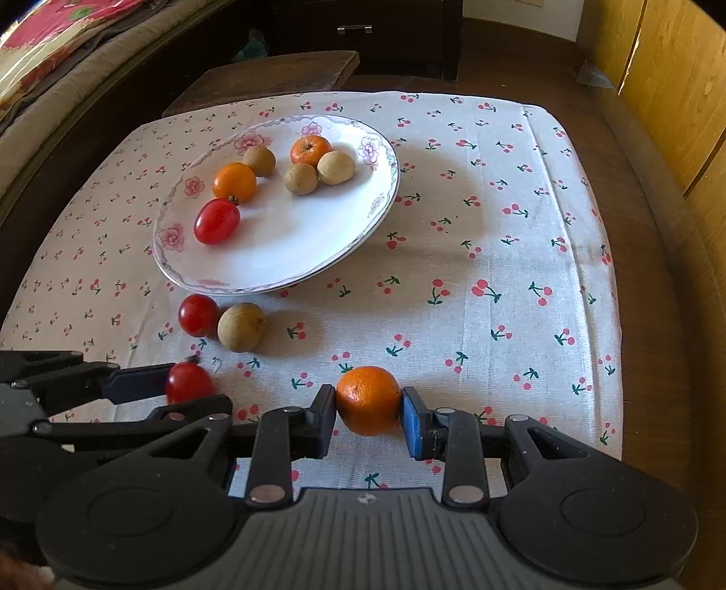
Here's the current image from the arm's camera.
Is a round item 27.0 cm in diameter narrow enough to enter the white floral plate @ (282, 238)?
no

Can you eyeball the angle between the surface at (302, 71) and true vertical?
~89°

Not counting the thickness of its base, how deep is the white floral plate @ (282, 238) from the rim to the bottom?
~3.1 cm

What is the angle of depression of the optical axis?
~60°

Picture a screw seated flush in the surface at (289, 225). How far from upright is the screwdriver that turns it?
~1°

